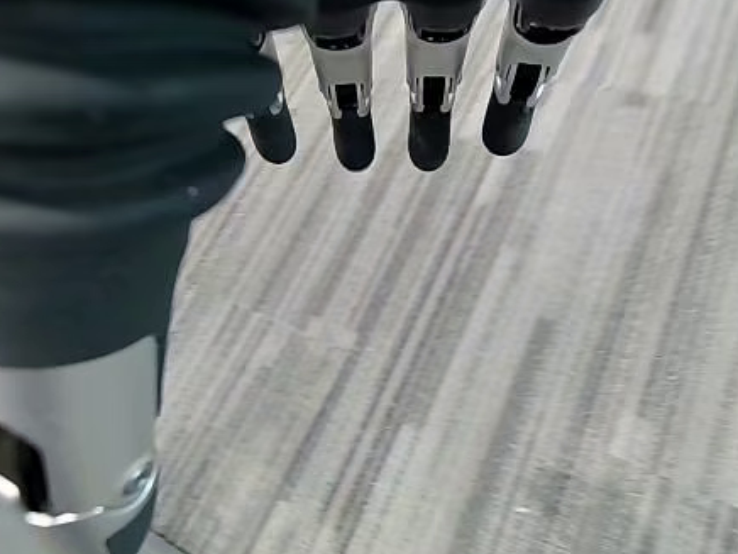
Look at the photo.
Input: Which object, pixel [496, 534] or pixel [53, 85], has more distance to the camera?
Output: pixel [496, 534]
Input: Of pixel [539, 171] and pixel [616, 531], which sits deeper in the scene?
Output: pixel [539, 171]
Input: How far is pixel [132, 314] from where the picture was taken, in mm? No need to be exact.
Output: 66 mm
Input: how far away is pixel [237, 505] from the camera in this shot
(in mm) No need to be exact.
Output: 566 mm
